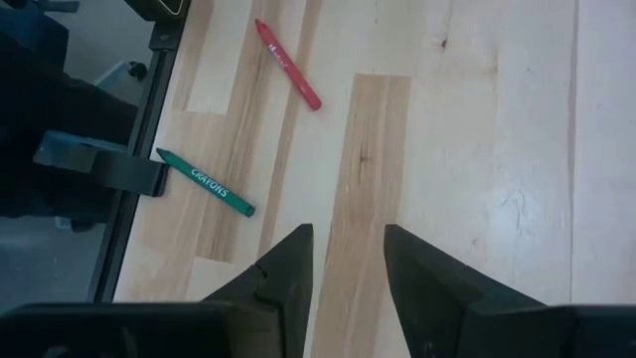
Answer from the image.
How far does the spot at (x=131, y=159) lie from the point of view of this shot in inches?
9.1
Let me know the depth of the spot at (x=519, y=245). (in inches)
7.1
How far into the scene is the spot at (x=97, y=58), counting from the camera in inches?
55.8
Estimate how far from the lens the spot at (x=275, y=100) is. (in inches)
8.9
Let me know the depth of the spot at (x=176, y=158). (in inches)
8.9
